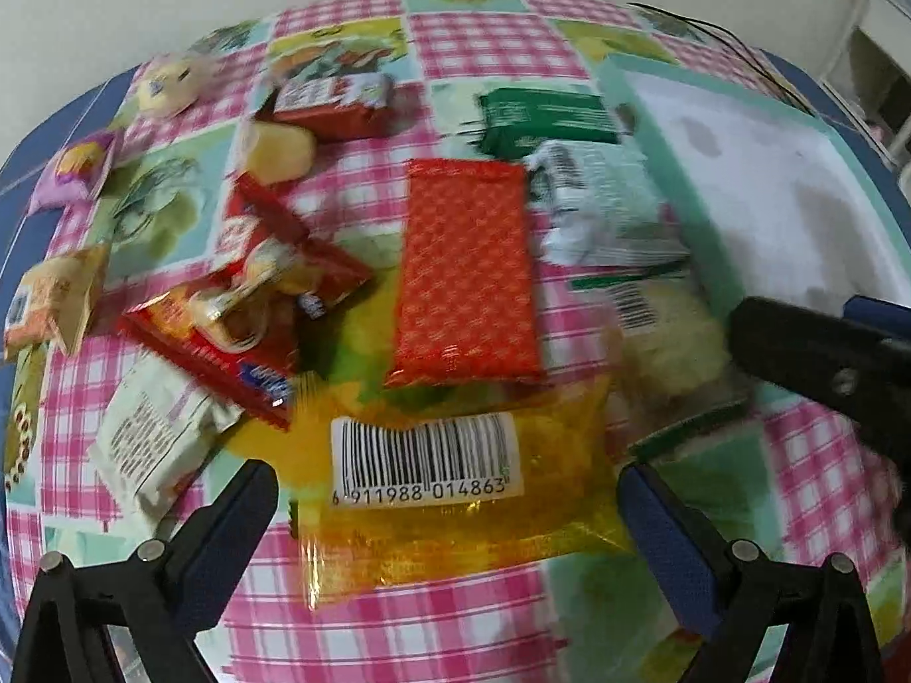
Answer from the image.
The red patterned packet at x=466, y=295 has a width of 0.05 metres.
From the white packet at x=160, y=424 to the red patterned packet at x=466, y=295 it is 0.13 metres.
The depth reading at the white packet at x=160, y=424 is 0.12 metres.
